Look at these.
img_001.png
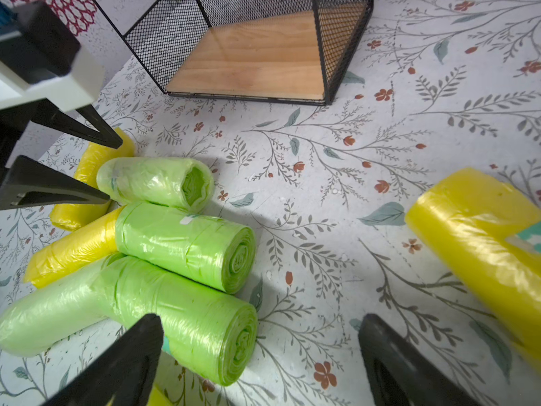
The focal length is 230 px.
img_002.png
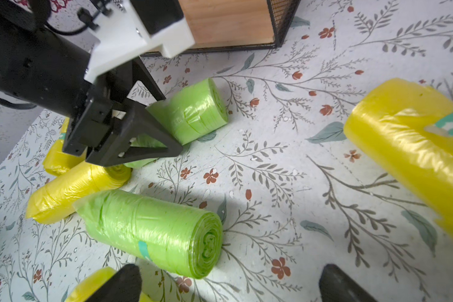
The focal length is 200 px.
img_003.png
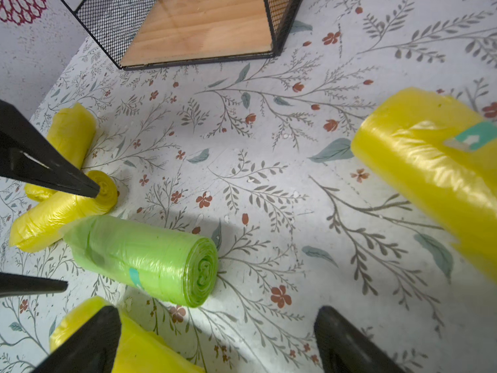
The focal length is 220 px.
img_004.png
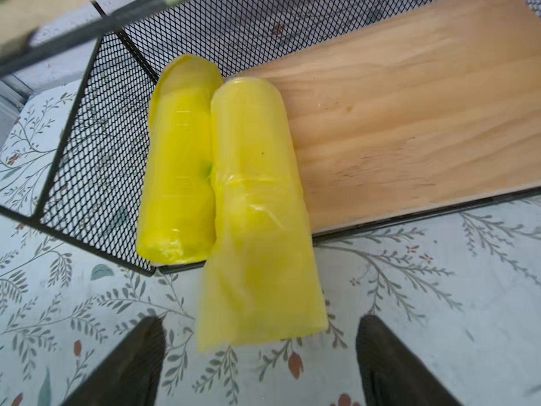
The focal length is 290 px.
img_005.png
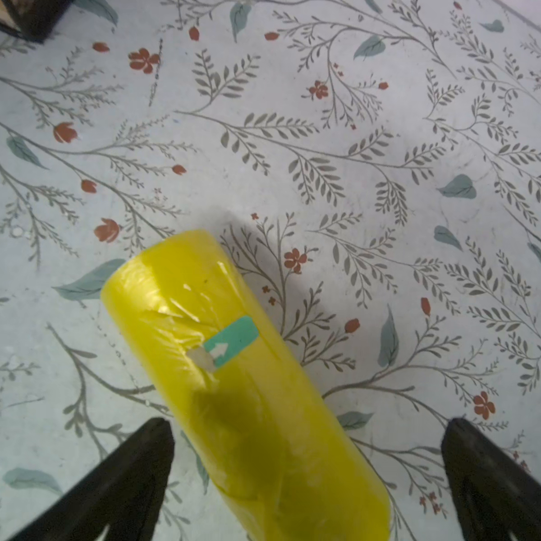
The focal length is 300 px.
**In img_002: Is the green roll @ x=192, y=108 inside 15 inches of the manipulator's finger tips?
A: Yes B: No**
A: Yes

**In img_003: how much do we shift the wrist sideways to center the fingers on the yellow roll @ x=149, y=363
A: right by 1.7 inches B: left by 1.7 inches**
B: left by 1.7 inches

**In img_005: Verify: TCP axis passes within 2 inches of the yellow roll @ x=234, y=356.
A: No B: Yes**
B: Yes

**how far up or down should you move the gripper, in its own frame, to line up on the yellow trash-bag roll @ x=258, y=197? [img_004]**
up by 0.5 inches

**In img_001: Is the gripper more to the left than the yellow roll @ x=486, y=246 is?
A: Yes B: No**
A: Yes

